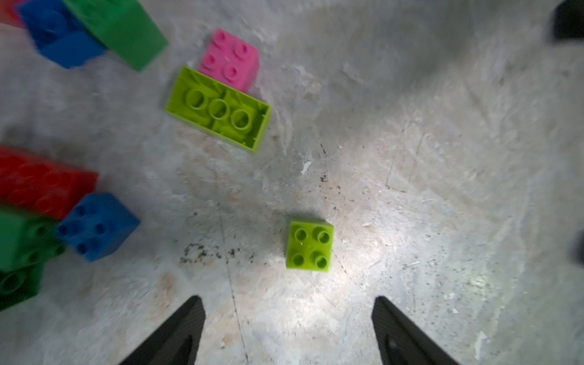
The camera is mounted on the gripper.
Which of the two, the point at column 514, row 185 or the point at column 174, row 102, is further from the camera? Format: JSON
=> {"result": "point at column 514, row 185"}
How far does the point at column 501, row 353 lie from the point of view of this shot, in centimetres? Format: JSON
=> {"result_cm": 17.3}
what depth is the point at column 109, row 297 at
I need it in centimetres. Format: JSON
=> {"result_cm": 15.7}
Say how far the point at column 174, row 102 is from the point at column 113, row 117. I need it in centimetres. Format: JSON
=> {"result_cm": 5.8}
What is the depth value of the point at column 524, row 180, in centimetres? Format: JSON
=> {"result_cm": 17.4}
